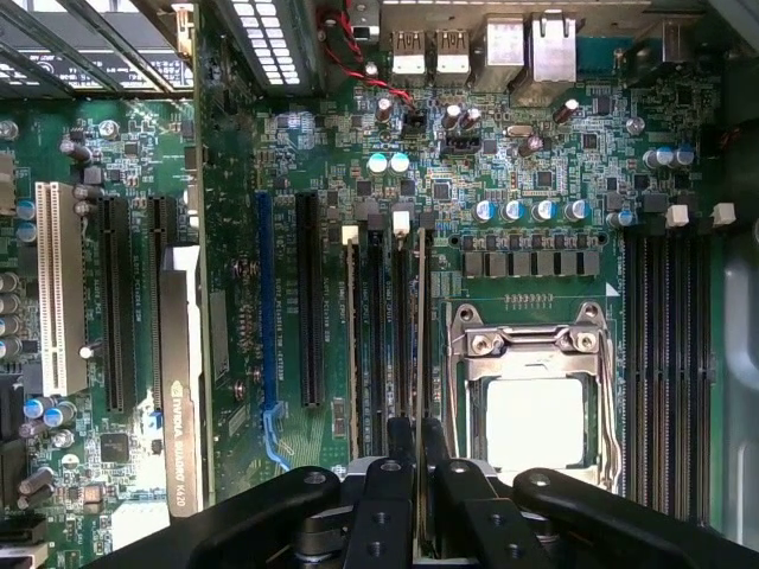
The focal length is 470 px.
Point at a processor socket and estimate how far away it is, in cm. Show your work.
Pixel: (533, 403)
Endpoints: (448, 397), (613, 396)
Size in the image = sqrt((613 - 448)^2 + (397 - 396)^2) = 165 px
Real size ≈ 7.3 cm
Depth = focal length * real size / size in the image = 470 * 7.3 / 165 = 20.8 cm
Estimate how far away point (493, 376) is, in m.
0.20
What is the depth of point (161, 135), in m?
0.20
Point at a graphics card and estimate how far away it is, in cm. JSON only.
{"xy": [184, 378], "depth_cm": 13.3}
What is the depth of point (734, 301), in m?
0.21
